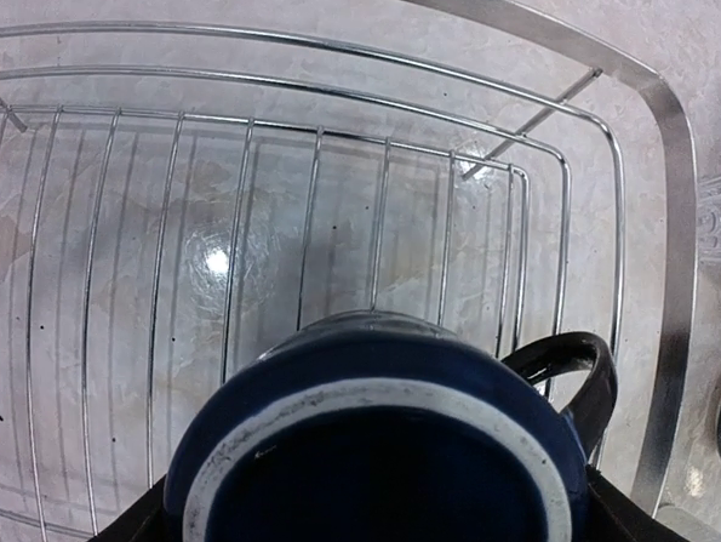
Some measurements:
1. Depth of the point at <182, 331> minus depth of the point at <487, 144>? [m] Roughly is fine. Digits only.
-0.03
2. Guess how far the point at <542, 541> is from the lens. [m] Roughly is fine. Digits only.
0.06
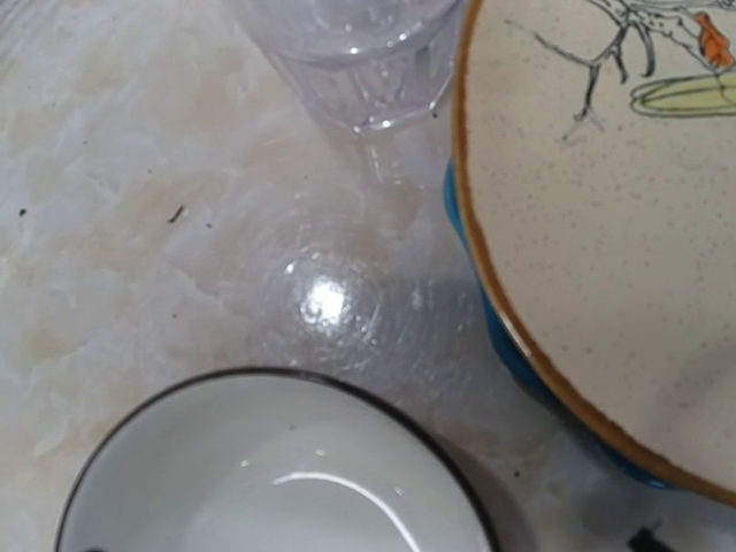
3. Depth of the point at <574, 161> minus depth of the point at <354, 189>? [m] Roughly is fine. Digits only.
-0.06
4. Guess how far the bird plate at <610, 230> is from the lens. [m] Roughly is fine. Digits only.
0.14
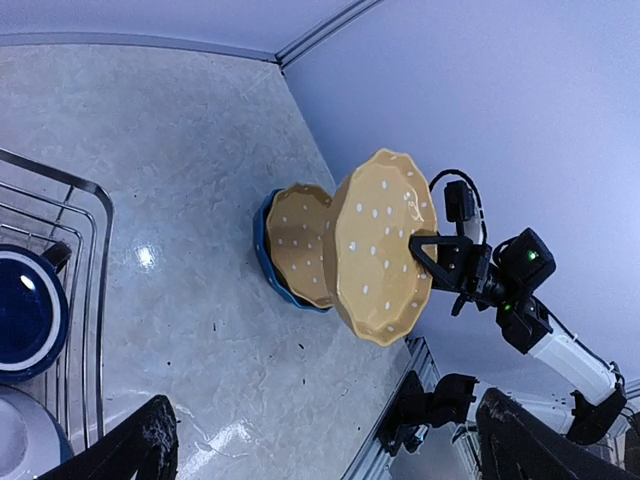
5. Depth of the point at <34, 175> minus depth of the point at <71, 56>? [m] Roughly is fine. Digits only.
-0.05
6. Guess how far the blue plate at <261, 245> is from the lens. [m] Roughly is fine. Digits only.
0.46
